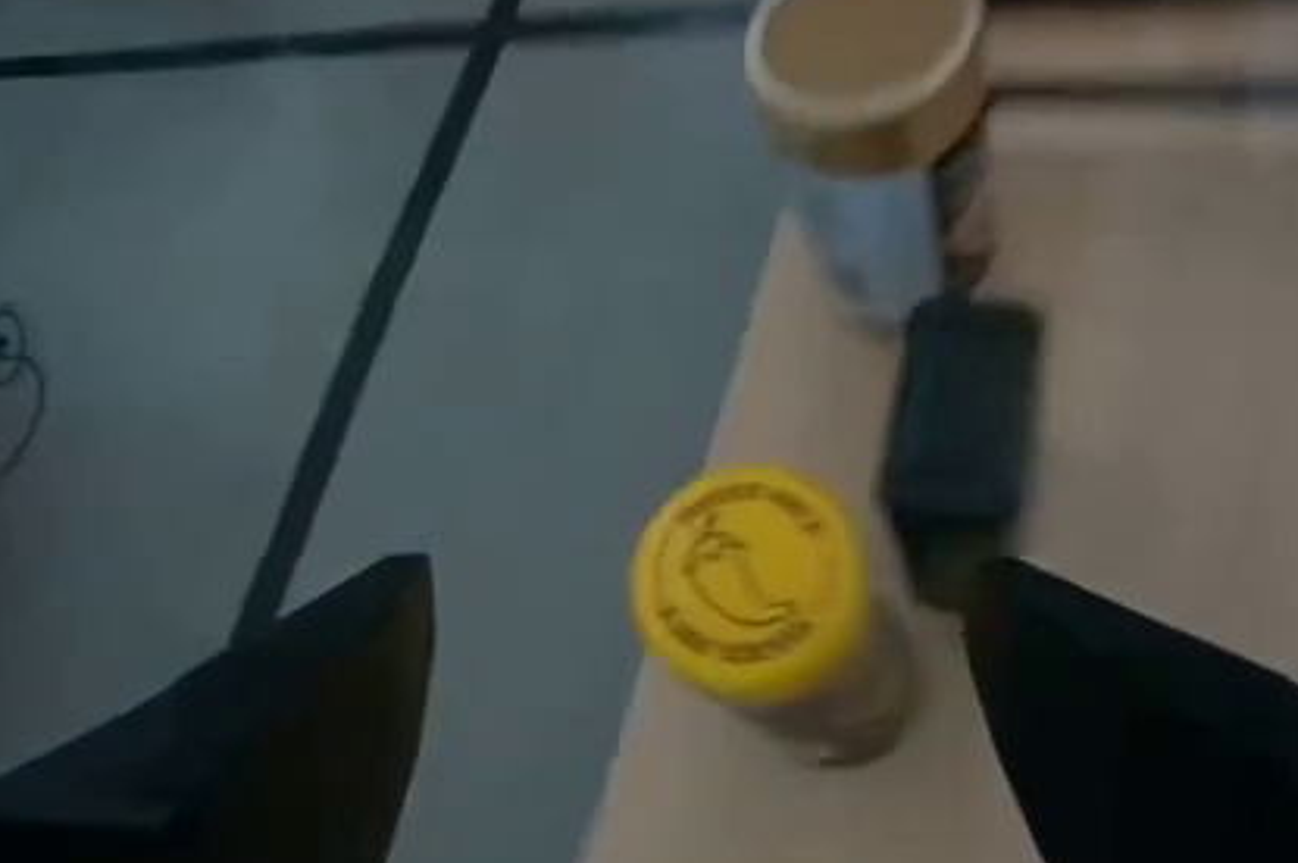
Which direction of camera yaw, left or right, would bring the dark tin near 964,426 closer to the middle of the image?
Answer:
Right
If a scanner read this picture from top to bottom, which of the yellow-lidded jar near 774,608 or the tan jar near 871,82 would get scanned first?
Answer:
The tan jar
